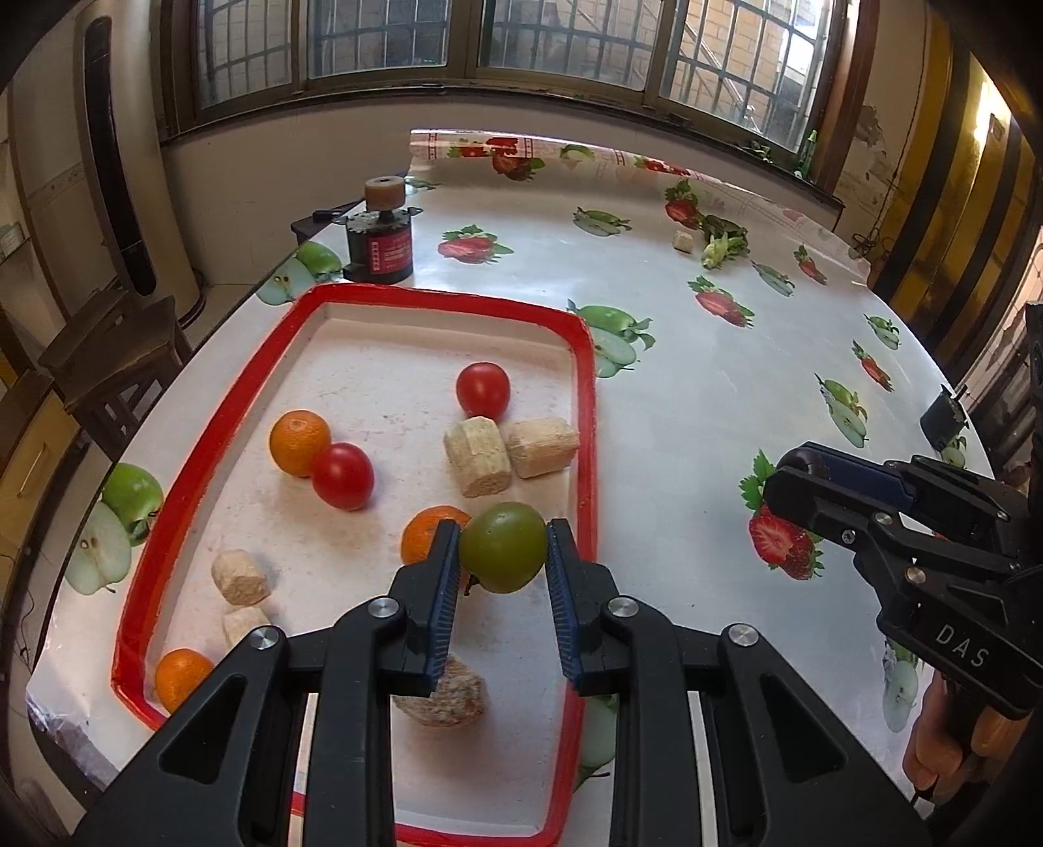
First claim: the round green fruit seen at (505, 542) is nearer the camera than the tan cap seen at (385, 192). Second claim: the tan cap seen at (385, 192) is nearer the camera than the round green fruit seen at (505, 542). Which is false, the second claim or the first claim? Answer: the second claim
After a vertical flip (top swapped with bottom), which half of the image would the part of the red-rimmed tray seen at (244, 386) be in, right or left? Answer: left
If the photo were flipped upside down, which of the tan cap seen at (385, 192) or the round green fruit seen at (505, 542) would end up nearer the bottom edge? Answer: the tan cap
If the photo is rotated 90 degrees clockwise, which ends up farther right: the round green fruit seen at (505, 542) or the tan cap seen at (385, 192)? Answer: the tan cap
